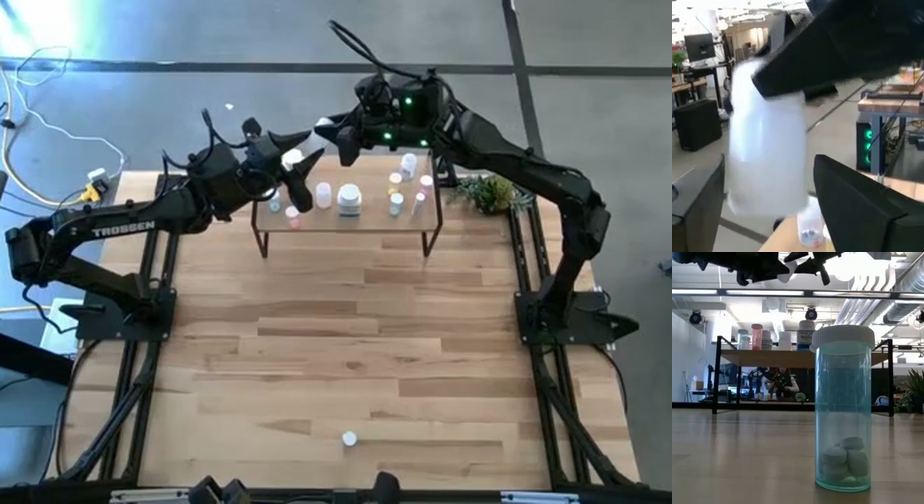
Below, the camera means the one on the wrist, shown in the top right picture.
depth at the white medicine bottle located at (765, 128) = 13 centimeters
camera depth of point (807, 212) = 36 centimeters
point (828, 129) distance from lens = 374 centimeters
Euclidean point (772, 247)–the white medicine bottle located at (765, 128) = 29 centimeters
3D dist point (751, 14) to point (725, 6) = 52 centimeters
